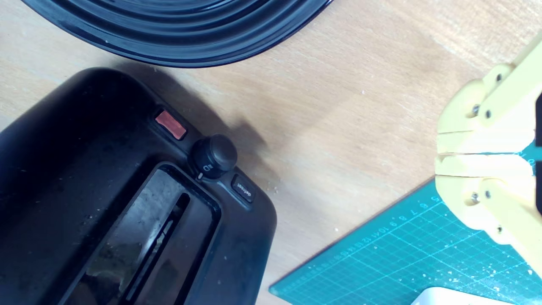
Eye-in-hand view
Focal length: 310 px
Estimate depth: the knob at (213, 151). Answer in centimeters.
Roughly 27.3cm
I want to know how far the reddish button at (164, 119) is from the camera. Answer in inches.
Roughly 10.6in
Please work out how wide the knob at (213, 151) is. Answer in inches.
Roughly 1.6in
